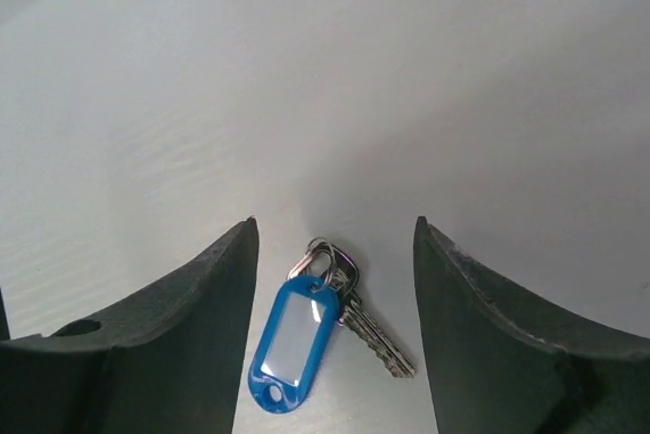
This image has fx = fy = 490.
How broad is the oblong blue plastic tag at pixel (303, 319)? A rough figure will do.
2 cm
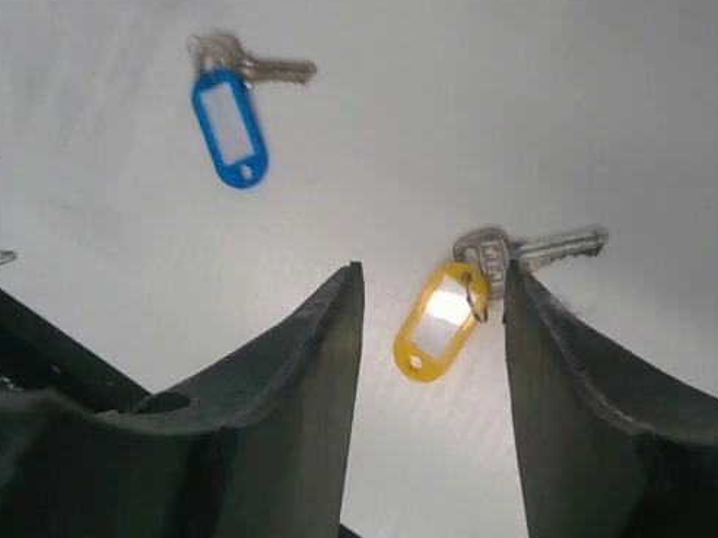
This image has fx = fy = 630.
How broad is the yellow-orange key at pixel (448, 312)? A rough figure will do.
2 cm
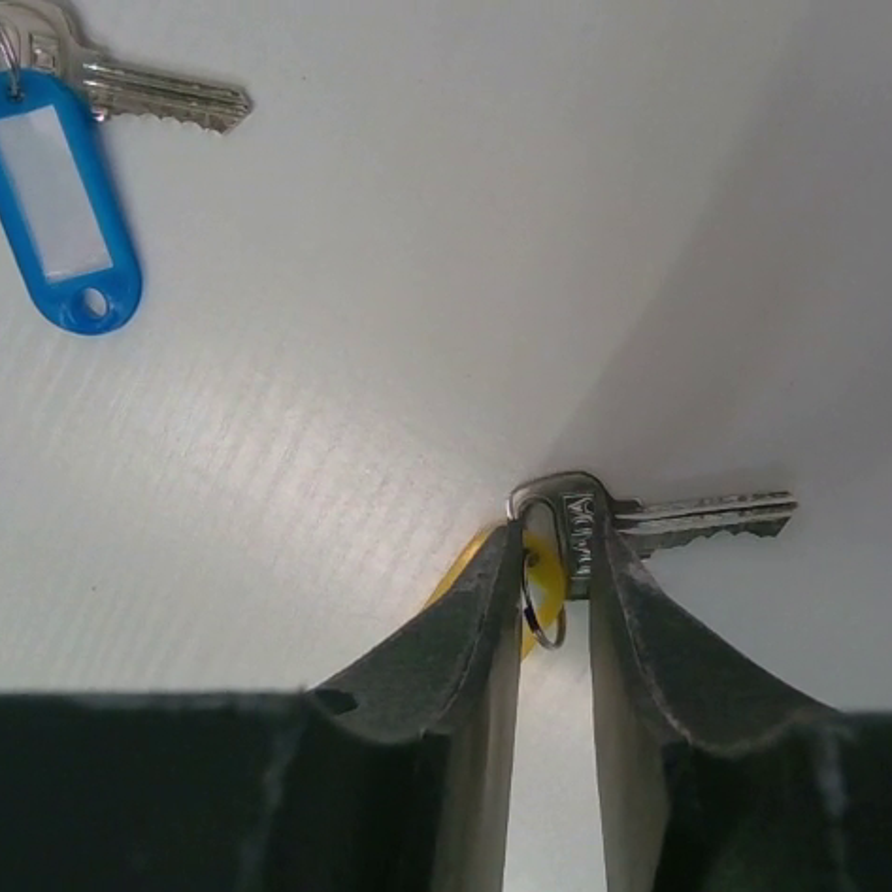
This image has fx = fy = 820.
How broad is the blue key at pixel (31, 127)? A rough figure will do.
2 cm
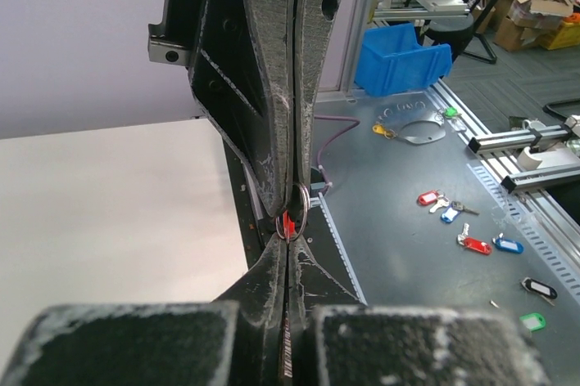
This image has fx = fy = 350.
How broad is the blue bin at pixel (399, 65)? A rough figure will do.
24 cm
